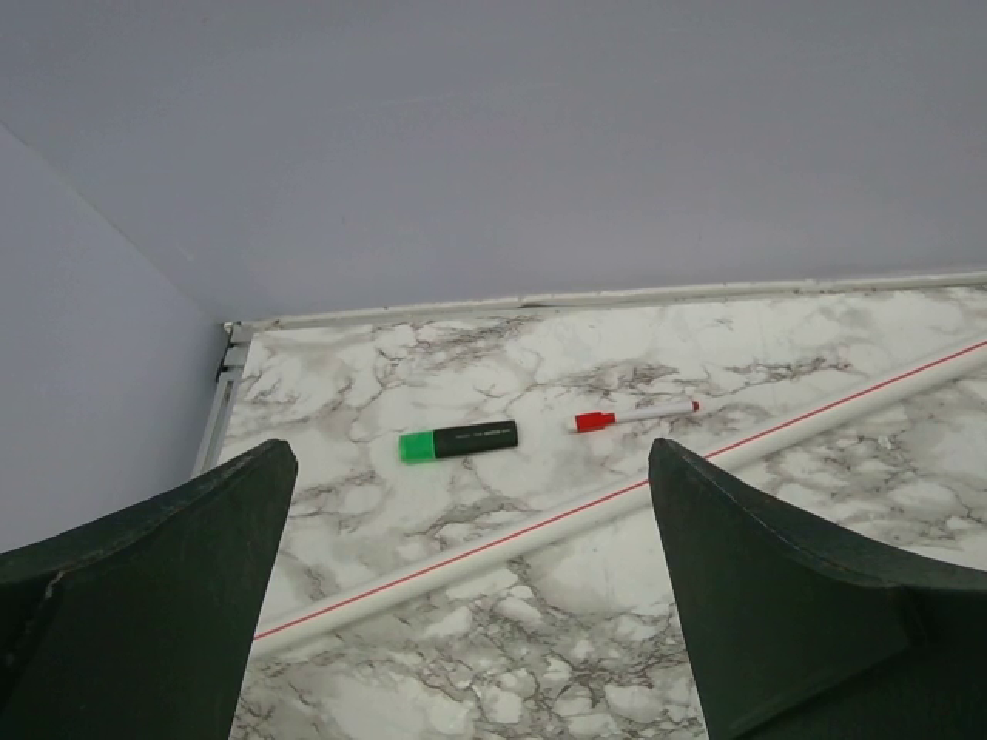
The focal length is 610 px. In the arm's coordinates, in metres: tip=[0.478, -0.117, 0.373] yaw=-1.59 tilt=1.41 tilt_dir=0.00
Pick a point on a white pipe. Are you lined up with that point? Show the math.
White pipe: at (574, 517)
Where the gripper would land if lowered straight down: (563, 642)
Gap right in the image ~ 0.014 m
Gap up in the image ~ 0.094 m
Image right, in the arm's axes = (cos(yaw), sin(yaw)) = (cos(-1.59), sin(-1.59)) = (-0.019, -1.000)
Image up, in the arm's axes = (-sin(yaw), cos(yaw)) = (1.000, -0.019)
Move = gap right * image right + gap up * image up = 0.014 * (-0.019, -1.000) + 0.094 * (1.000, -0.019) = (0.094, -0.016) m
Goal = tip + move = (0.478, -0.117) + (0.094, -0.016) = (0.572, -0.133) m
Length of the move = sqrt(0.094**2 + (-0.016)**2) = 0.095 m
Lined up (within 0.02 m)? 0.095 >= 0.02, so no
